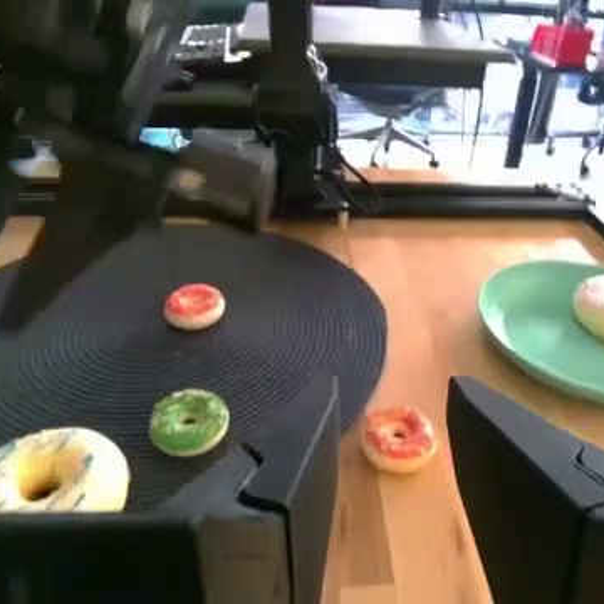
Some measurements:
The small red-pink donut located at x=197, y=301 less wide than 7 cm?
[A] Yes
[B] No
A
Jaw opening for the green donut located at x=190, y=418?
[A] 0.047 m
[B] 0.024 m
A
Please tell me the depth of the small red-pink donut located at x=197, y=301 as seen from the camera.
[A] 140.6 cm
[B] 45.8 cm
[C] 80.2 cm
B
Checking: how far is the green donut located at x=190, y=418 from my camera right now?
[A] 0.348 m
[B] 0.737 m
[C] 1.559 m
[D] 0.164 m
A
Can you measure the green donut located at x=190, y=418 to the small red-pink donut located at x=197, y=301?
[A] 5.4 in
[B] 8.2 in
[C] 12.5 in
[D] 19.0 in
A
